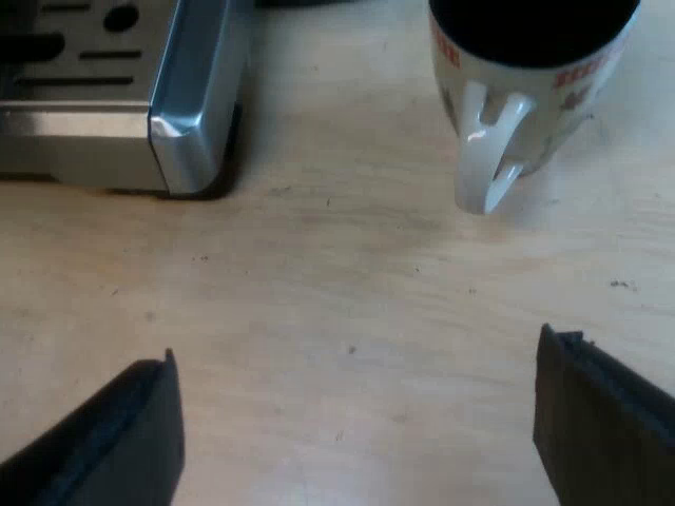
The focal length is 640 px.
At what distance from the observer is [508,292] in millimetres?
310

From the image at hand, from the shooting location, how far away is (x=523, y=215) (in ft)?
1.07

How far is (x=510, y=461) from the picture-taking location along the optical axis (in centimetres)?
27.8

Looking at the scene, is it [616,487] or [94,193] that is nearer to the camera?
[616,487]

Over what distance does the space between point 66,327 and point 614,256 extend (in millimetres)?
277

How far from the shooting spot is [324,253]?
13.12 inches

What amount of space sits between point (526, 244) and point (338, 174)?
10.7 centimetres

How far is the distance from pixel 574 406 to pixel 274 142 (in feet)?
0.97

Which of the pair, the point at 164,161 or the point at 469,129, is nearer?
the point at 469,129

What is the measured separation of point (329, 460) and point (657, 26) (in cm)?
29.4

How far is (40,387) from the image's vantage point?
0.33 m

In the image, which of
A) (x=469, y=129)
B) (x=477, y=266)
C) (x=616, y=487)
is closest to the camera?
(x=616, y=487)

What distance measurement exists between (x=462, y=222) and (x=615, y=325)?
87 mm

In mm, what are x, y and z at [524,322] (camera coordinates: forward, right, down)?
(303, 83, 27)

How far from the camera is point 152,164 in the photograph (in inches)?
12.77

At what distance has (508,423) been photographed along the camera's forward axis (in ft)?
0.93

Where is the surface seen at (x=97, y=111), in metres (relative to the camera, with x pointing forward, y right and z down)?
(0.317, -0.122, -0.075)

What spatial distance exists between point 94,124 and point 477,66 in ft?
0.61

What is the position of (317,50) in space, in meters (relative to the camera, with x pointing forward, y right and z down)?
(0.391, -0.017, -0.129)

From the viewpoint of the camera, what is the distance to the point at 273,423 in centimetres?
30.0

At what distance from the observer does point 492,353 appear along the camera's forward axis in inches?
11.76

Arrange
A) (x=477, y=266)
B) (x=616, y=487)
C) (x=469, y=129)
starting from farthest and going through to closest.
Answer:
1. (x=477, y=266)
2. (x=469, y=129)
3. (x=616, y=487)
